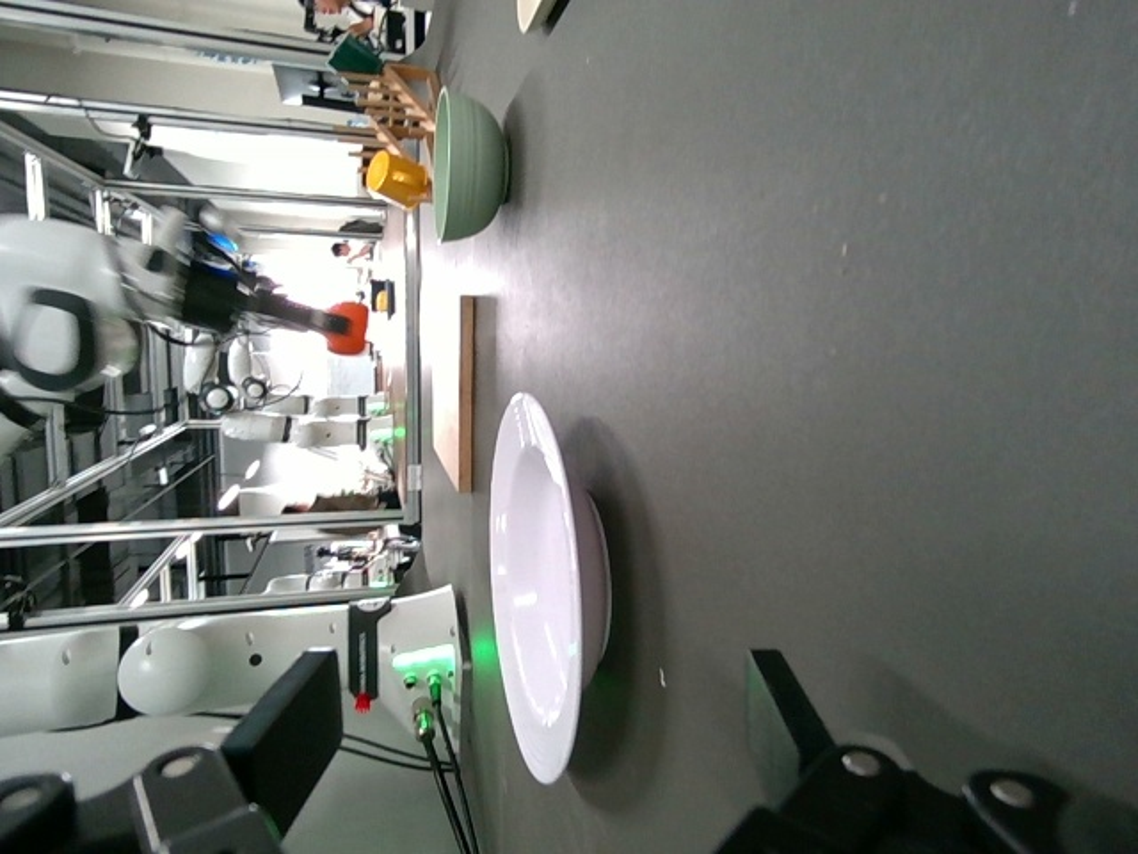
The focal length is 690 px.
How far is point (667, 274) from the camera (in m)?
0.293
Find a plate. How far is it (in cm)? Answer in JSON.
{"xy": [552, 591], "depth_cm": 43.5}
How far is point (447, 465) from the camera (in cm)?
94.3
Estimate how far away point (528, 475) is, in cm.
44.8
